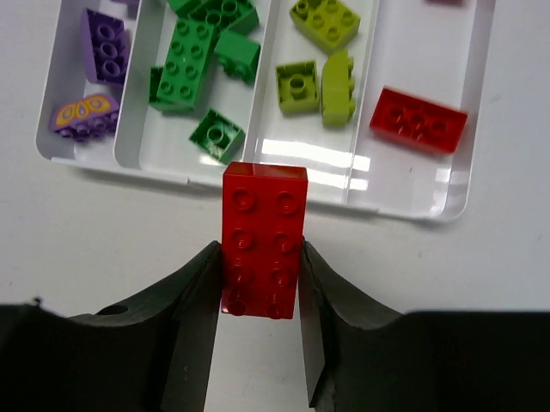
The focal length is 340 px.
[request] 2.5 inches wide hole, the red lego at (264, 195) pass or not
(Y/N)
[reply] Y
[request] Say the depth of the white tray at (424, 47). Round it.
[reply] 11 inches
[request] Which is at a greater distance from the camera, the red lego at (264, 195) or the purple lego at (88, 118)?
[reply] The purple lego
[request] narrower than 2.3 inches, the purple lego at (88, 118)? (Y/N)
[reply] Y
